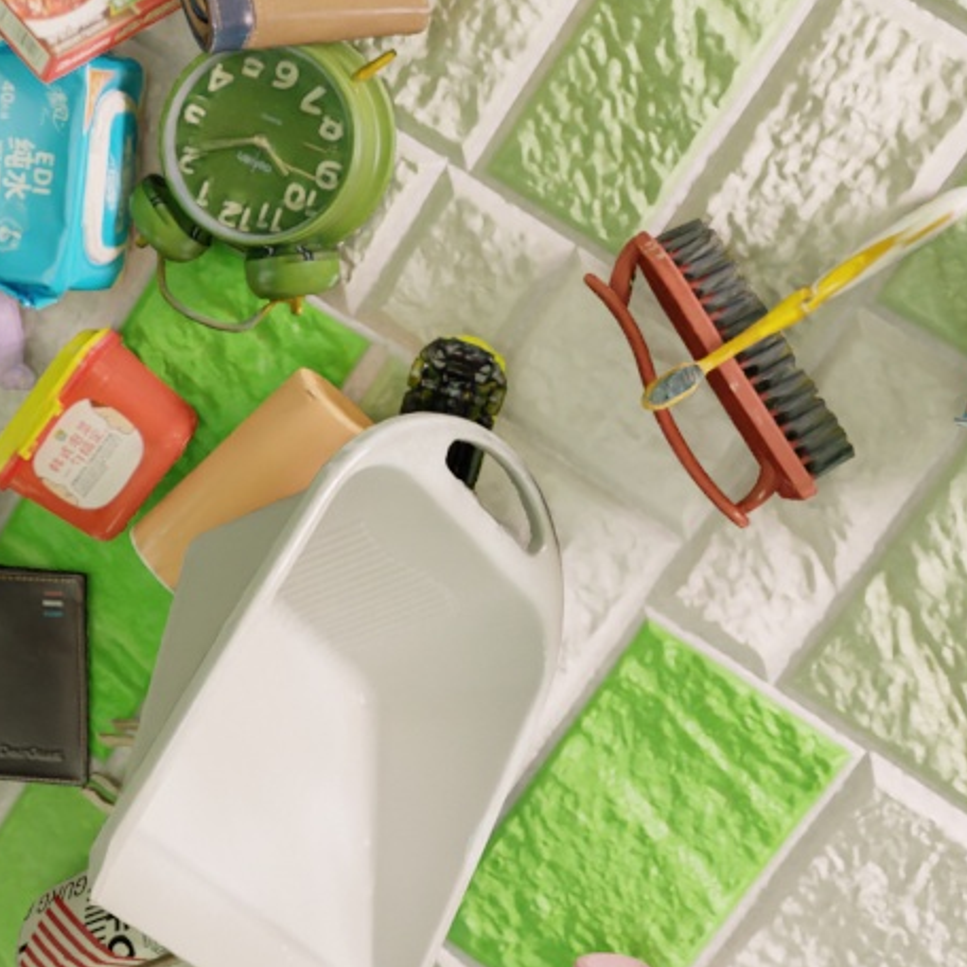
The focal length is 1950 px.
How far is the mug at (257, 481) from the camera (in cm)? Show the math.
Edge pixels: (150, 572), (340, 391)
Physical size across the view: about 13.3 cm
Size in the image = sqrt((340 - 150)^2 + (572 - 391)^2) = 262 px
Depth = focal length * physical size / size in the image = 1950 * 13.3 / 262 = 99.0 cm
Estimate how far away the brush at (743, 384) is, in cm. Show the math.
Edge pixels: (635, 233), (802, 500)
Physical size across the view: about 14.8 cm
Size in the image = sqrt((802 - 635)^2 + (500 - 233)^2) = 315 px
Depth = focal length * physical size / size in the image = 1950 * 14.8 / 315 = 91.6 cm
